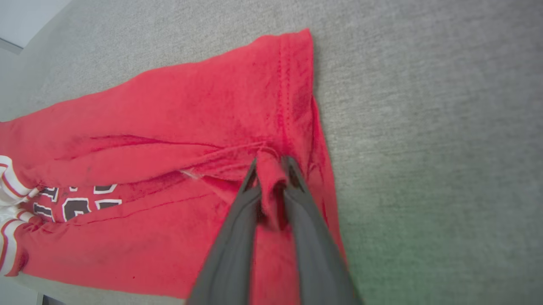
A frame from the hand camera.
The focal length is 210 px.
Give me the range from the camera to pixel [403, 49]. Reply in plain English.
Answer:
0.097 m or so.
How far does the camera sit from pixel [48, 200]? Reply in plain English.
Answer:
Roughly 0.188 m from the viewpoint.
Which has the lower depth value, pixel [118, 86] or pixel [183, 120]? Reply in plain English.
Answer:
It looks like pixel [183, 120] is nearer.
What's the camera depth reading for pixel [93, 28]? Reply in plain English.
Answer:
That's 0.229 m.
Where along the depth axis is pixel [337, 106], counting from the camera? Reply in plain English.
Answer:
Around 0.105 m.
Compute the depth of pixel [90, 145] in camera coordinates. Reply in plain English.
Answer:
Close to 0.157 m.
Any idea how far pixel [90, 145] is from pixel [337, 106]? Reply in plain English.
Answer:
About 0.182 m, straight-line.
